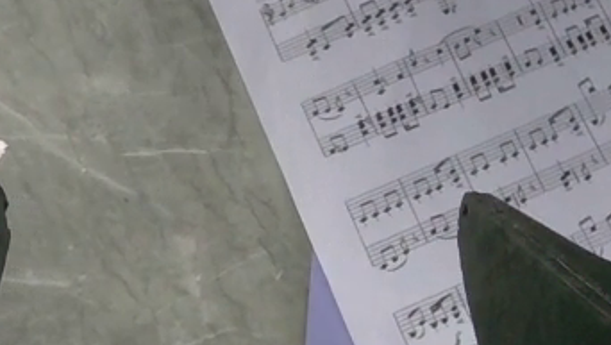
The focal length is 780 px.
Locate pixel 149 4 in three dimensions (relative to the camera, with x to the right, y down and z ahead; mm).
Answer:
(-60, -65, 293)

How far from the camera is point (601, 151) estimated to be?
28.9cm

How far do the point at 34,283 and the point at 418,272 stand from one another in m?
0.139

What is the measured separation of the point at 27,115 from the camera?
28.6 centimetres

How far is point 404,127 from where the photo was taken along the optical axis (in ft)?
0.952

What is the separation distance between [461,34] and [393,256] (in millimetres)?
87

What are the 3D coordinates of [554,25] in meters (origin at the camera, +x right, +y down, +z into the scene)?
(0.094, -0.056, 0.297)

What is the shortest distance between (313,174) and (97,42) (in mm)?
97

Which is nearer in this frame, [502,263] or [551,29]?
[502,263]

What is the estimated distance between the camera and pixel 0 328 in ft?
0.915

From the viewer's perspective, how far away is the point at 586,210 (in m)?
0.285

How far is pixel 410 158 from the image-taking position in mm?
289

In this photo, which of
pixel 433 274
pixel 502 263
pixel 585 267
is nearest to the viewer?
pixel 585 267

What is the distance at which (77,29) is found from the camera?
0.290 m

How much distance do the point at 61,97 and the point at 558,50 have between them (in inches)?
7.42

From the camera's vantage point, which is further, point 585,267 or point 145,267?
point 145,267

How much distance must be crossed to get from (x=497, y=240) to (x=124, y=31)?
0.202 m

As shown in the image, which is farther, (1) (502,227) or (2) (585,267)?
(1) (502,227)

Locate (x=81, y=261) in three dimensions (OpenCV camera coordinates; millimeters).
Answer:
(-82, 33, 283)

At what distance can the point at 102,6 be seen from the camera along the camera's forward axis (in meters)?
0.291

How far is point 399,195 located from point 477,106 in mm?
45

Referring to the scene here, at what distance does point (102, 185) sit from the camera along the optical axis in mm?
285

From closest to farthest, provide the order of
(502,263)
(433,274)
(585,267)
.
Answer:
1. (585,267)
2. (502,263)
3. (433,274)
